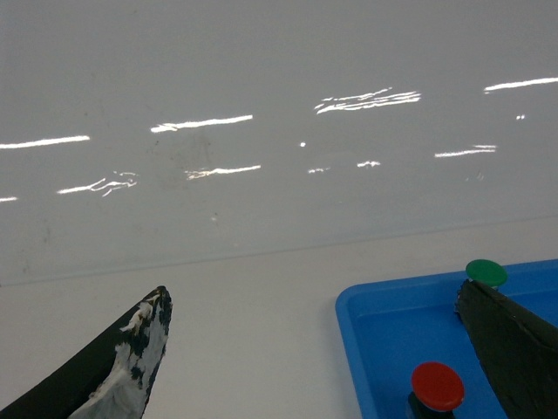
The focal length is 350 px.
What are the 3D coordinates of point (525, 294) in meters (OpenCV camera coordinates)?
(0.290, 0.095, 0.425)

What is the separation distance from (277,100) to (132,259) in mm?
336

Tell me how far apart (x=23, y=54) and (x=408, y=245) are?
616 mm

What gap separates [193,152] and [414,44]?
36.0cm

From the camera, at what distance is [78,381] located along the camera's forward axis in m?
0.06

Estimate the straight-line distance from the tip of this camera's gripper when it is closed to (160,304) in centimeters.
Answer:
4.3

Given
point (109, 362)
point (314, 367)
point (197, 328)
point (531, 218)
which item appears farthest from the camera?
point (531, 218)

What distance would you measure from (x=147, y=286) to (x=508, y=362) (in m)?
0.51

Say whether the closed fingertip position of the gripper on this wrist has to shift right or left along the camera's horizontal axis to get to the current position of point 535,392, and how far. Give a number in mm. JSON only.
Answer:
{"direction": "right", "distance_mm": 44}

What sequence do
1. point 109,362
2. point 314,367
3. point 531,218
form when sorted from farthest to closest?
1. point 531,218
2. point 314,367
3. point 109,362

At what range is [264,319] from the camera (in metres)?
0.44

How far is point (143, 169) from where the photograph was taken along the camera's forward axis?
20.90 inches

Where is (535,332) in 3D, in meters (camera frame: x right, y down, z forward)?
(0.053, 0.025, 0.075)

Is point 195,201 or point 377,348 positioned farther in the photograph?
point 195,201

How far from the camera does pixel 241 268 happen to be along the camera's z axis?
528 millimetres

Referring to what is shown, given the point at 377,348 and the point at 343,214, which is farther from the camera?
the point at 343,214

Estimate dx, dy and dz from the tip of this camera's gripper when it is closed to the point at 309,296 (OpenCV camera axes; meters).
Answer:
(0.019, 0.083, 0.364)

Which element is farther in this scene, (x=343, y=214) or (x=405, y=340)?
(x=343, y=214)

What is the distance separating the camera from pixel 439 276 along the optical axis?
0.43 metres

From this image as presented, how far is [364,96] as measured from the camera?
20.44 inches

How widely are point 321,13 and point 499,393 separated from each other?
1.698 ft

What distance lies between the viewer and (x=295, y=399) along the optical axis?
0.35m

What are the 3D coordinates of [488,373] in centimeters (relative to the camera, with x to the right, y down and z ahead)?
(5.2, 4.0, 8.9)

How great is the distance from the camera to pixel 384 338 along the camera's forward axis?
391mm

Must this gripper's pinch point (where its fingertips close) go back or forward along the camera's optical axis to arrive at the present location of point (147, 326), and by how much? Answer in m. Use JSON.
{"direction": "back", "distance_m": 0.018}

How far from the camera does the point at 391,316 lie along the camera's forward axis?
1.364ft

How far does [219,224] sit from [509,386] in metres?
0.50
